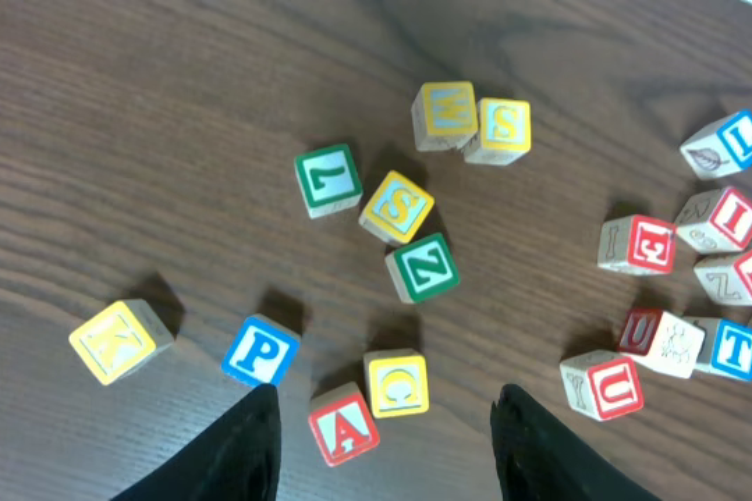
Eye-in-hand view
Which horizontal direction in the frame leads the yellow cube located at column 400, row 203 to the block located at column 124, row 336?
left
The block located at column 124, row 336 is the goal: which vertical direction on screen gets the yellow cube located at column 400, row 203 there?
down
gripper goes 21 cm forward, fingertips past the yellow cube located at column 400, row 203? Write 1 for yes and 0 for no.
1
